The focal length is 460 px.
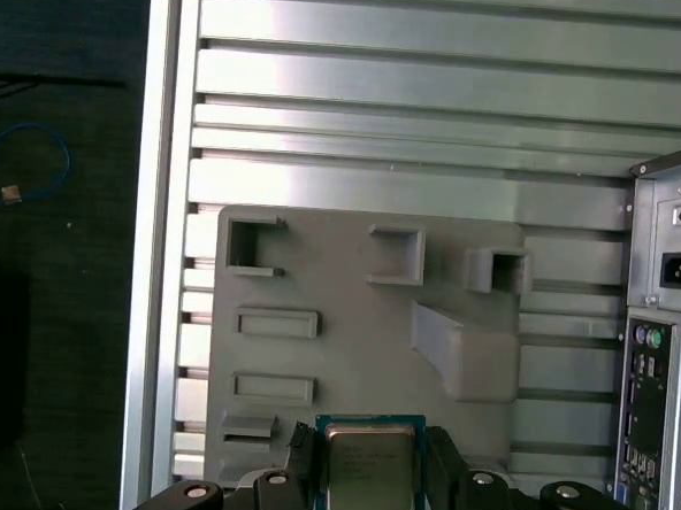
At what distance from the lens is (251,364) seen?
318 millimetres

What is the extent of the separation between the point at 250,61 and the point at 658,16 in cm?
30.1

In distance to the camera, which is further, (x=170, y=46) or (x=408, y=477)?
(x=170, y=46)

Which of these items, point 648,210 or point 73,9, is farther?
point 73,9

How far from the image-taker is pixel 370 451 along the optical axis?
5.79 inches

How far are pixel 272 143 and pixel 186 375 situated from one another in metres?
0.180

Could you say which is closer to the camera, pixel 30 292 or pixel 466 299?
pixel 466 299

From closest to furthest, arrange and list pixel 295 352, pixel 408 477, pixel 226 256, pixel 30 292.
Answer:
1. pixel 408 477
2. pixel 226 256
3. pixel 295 352
4. pixel 30 292

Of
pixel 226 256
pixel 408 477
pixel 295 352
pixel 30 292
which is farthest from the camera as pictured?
pixel 30 292

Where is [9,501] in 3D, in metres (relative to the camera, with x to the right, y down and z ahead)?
(-0.852, 0.636, 1.151)

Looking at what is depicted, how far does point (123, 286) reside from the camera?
1165 mm

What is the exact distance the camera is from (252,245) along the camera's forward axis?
32.1 cm

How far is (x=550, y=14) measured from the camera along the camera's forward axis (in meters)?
0.333

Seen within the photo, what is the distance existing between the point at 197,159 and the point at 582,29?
29.7 centimetres

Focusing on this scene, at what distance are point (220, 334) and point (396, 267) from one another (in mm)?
133

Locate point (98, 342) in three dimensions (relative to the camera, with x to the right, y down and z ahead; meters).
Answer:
(-0.621, 0.226, 1.158)

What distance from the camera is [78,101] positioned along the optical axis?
3.871ft

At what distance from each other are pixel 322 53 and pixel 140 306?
0.743 feet

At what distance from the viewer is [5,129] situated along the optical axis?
46.35 inches

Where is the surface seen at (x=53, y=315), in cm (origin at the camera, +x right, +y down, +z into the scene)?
(-73.8, 15.6, 116.1)

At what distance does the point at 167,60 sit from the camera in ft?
1.086

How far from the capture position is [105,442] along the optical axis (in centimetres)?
115.0

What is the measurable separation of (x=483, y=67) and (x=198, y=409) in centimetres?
32.4
